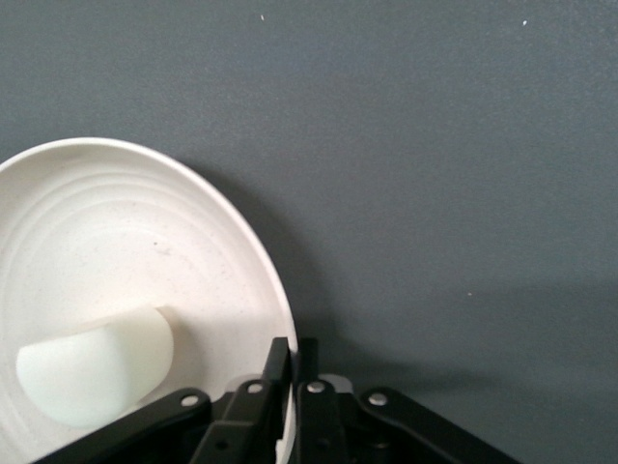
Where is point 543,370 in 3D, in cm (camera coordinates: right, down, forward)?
(9.3, 5.5, 14.8)

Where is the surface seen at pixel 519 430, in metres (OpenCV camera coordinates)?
(0.086, 0.081, 0.152)

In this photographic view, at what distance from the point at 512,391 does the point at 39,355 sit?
7.56 inches

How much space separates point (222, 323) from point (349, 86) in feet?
0.40

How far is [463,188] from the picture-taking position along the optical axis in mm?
150

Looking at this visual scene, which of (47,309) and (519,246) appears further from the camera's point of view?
(47,309)

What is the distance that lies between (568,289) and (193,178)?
15.6cm

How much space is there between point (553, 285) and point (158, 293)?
6.89 inches

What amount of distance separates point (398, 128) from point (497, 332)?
93 mm

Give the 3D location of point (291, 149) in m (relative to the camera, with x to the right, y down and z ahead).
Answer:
(-0.009, -0.037, 0.164)

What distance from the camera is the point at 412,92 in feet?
0.50

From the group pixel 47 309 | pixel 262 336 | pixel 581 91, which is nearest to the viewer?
pixel 581 91

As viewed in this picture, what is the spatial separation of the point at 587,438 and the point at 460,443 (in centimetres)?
9.5

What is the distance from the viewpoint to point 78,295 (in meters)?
0.19

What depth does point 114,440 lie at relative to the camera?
3.75 inches

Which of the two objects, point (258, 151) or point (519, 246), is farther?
point (258, 151)

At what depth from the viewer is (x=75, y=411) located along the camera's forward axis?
0.15 metres

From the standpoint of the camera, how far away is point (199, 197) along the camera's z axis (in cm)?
16.7

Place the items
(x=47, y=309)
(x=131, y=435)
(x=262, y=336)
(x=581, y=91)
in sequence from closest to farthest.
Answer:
1. (x=131, y=435)
2. (x=581, y=91)
3. (x=262, y=336)
4. (x=47, y=309)

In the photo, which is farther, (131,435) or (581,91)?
(581,91)

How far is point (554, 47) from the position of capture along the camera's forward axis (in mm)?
140

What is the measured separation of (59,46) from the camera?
0.19 metres

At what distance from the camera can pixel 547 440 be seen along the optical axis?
15.0 cm
